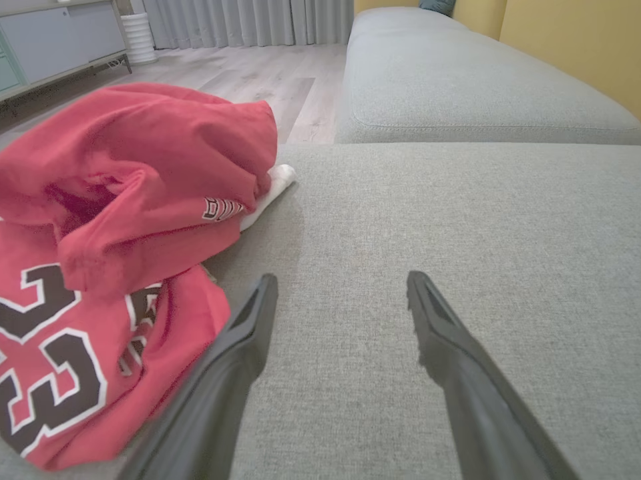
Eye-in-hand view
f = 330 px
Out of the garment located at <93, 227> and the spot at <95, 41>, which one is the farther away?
the spot at <95, 41>
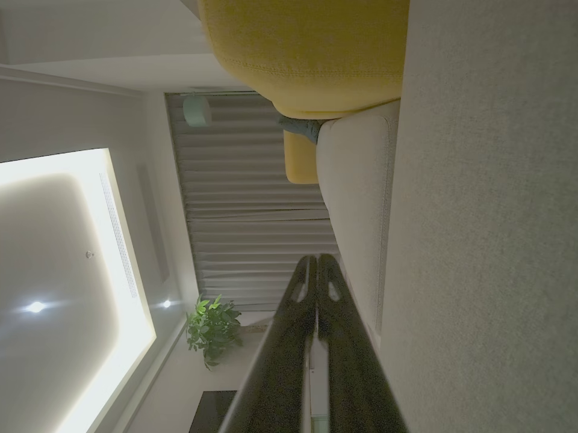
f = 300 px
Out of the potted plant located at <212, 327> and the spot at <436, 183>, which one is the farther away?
the potted plant located at <212, 327>
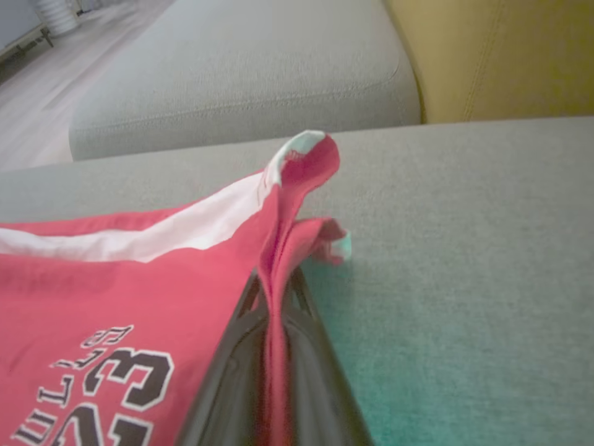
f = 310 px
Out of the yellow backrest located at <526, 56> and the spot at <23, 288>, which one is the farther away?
the yellow backrest located at <526, 56>
